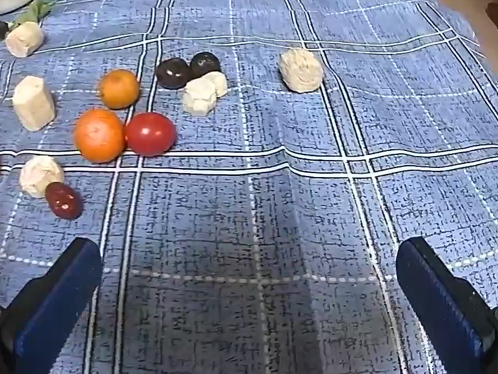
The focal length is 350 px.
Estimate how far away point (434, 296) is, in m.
0.07
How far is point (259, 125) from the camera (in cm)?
24.9
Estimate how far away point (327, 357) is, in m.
0.14
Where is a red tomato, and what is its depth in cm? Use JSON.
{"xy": [149, 132], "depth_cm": 21.3}
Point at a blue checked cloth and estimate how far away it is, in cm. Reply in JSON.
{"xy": [250, 352], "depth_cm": 14.2}
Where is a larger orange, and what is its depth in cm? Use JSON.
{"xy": [98, 137], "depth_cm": 20.6}
